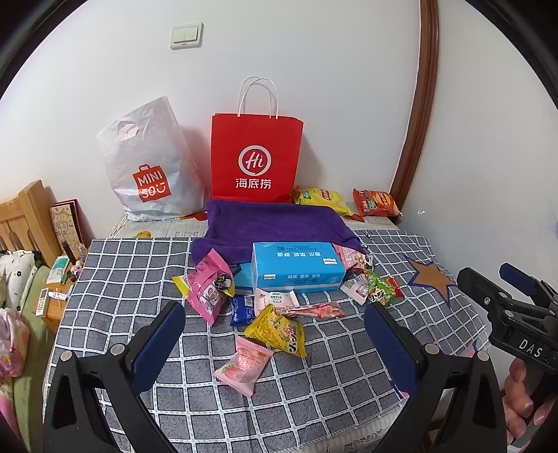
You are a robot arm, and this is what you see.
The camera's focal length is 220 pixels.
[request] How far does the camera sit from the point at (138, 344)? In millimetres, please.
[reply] The camera is 64 mm from the point at (138, 344).
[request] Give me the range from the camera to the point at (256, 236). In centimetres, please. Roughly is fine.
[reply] The point at (256, 236) sits about 51 cm away.
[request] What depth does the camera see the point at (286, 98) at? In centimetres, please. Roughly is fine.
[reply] It's roughly 52 cm from the lens.
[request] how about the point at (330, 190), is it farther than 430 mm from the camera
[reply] Yep
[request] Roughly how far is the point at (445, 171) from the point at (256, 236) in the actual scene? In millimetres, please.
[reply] 655 mm
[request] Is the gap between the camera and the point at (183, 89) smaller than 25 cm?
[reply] Nope
